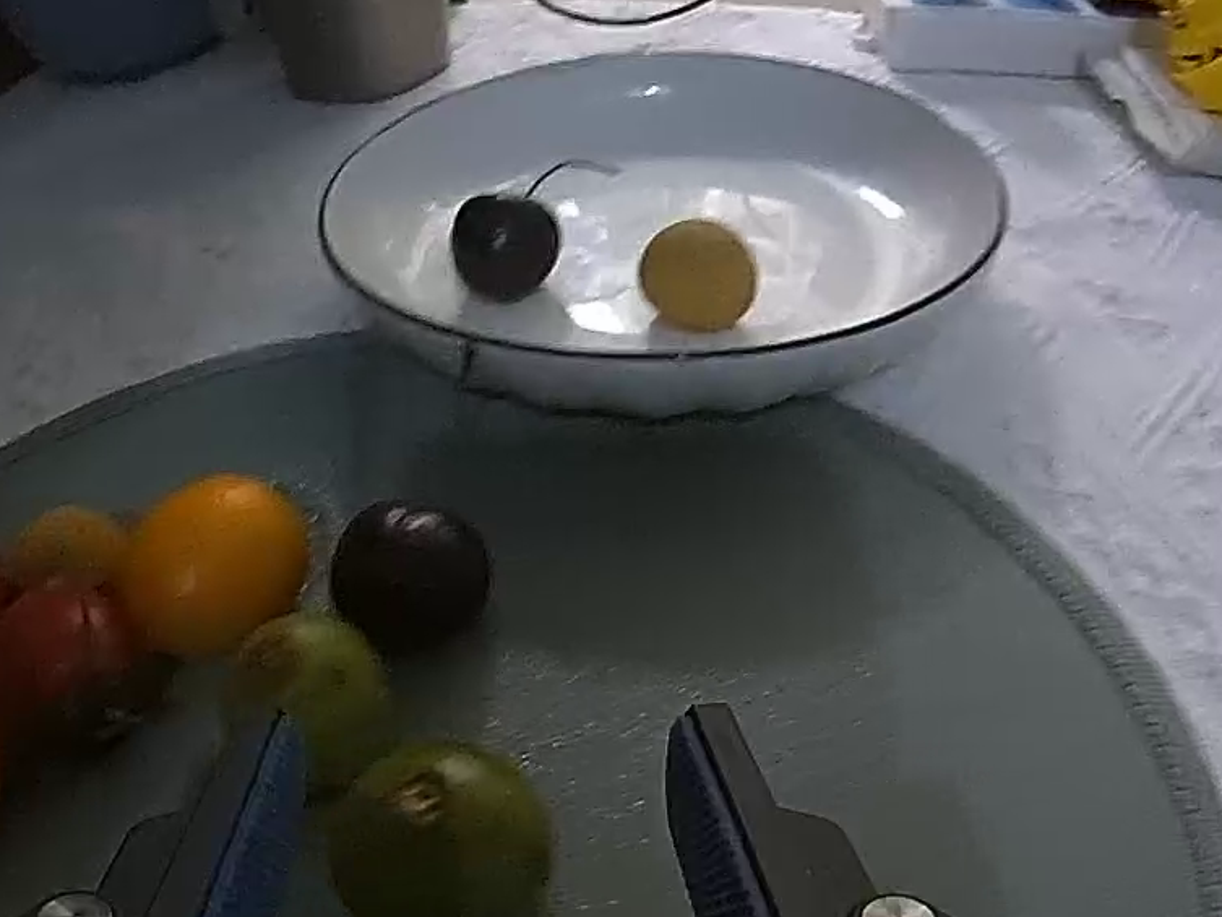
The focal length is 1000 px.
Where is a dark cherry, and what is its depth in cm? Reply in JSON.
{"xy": [502, 244], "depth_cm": 23.5}
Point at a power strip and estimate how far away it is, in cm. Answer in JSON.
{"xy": [985, 17], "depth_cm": 32.7}
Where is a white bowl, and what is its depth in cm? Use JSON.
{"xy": [920, 171], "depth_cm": 25.1}
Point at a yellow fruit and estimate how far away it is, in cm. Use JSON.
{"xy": [697, 276], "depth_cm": 22.3}
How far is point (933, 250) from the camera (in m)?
0.230
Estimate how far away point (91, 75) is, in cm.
44.7
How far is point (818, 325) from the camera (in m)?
0.228
